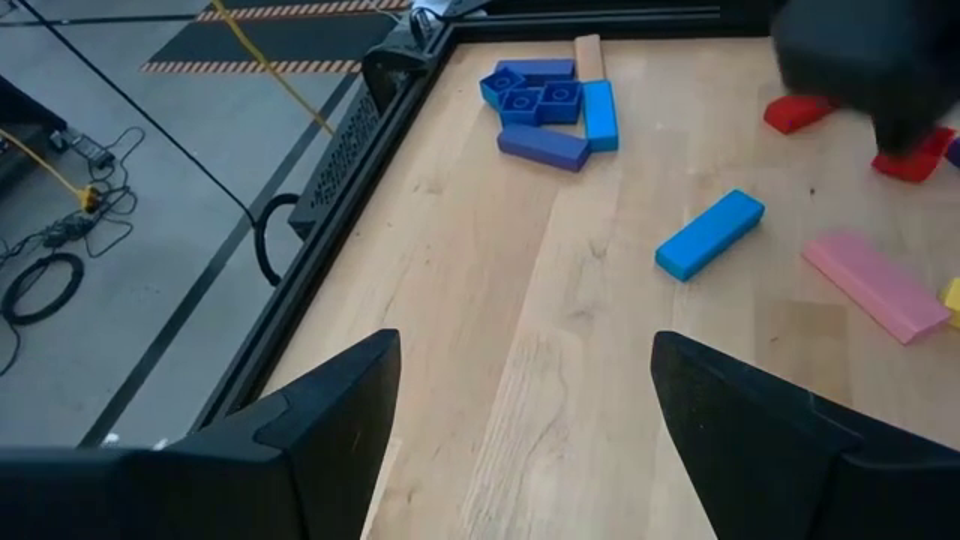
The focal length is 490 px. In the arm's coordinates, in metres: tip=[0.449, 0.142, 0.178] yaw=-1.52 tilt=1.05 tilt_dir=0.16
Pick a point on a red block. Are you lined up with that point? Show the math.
Red block: at (795, 111)
Spot straight below the gripper: (575, 533)
Gap right in the image ≈ 0.199 m
Gap up in the image ≈ 0.269 m
Image right, in the arm's axes = (cos(yaw), sin(yaw)) = (cos(-1.52), sin(-1.52)) = (0.051, -0.999)
Image up, in the arm's axes = (-sin(yaw), cos(yaw)) = (0.999, 0.051)
Move = gap right * image right + gap up * image up = 0.199 * (0.051, -0.999) + 0.269 * (0.999, 0.051) = (0.279, -0.185) m
New position = tip + move = (0.449, 0.142) + (0.279, -0.185) = (0.728, -0.043) m
Distance to move = sqrt(0.279^2 + (-0.185)^2) = 0.335 m
Lined up (within 0.02 m)? 0.335 >= 0.02, so no
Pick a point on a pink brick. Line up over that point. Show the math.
Pink brick: at (905, 308)
Spot straight below the gripper: (575, 533)
Gap right in the image ≈ 0.192 m
Gap up in the image ≈ 0.097 m
Image right, in the arm's axes = (cos(yaw), sin(yaw)) = (cos(-1.52), sin(-1.52)) = (0.051, -0.999)
Image up, in the arm's axes = (-sin(yaw), cos(yaw)) = (0.999, 0.051)
Move = gap right * image right + gap up * image up = 0.192 * (0.051, -0.999) + 0.097 * (0.999, 0.051) = (0.107, -0.187) m
New position = tip + move = (0.449, 0.142) + (0.107, -0.187) = (0.556, -0.045) m
Distance to move = sqrt(0.107^2 + (-0.187)^2) = 0.215 m
Lined up already (within 0.02 m)? 0.215 >= 0.02, so no
